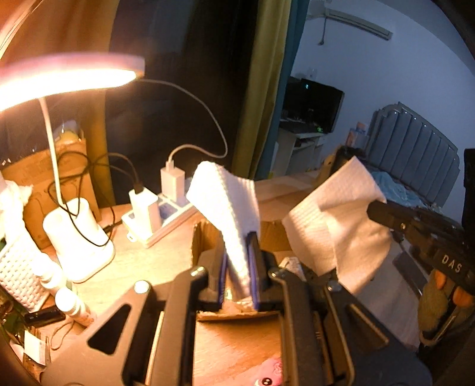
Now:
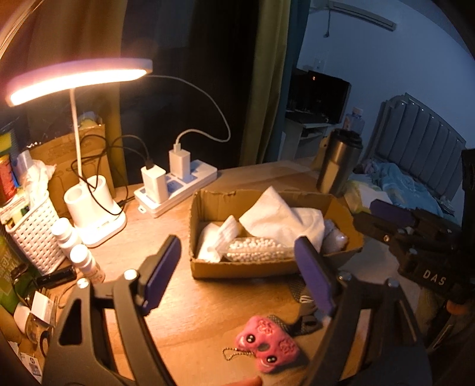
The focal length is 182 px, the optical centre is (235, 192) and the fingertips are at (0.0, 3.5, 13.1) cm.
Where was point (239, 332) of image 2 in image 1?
[253, 374]
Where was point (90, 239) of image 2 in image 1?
[75, 273]
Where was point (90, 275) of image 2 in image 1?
[81, 321]
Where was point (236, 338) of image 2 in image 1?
[250, 380]
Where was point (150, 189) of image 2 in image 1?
[141, 216]
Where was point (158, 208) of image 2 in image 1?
[150, 238]
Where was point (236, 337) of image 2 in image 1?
[250, 379]
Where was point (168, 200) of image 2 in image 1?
[161, 228]
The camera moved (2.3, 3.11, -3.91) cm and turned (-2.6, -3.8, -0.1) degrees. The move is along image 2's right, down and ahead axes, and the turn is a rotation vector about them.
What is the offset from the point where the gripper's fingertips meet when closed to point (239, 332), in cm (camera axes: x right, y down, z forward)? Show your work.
Same point in image 1: (253, 374)
Lens distortion: too large to triangulate
Depth ≈ 17.8 cm
Right of the camera ≈ 0.5 cm
Down from the camera ≈ 17.5 cm
Offset = (right, down, depth) − fingertips = (0.5, 17.5, 17.8) − (0.0, 3.5, 13.1) = (0.5, 14.0, 4.7) cm
Between the fingers? no
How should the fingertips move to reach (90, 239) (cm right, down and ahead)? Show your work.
Same point in image 1: (75, 273)
Lens distortion: too large to triangulate
Depth ≈ 22.8 cm
Right of the camera ≈ -24.7 cm
Down from the camera ≈ 8.0 cm
Offset = (right, down, depth) − fingertips = (-24.7, 8.0, 22.8) − (0.0, 3.5, 13.1) = (-24.7, 4.5, 9.7) cm
Between the fingers? no
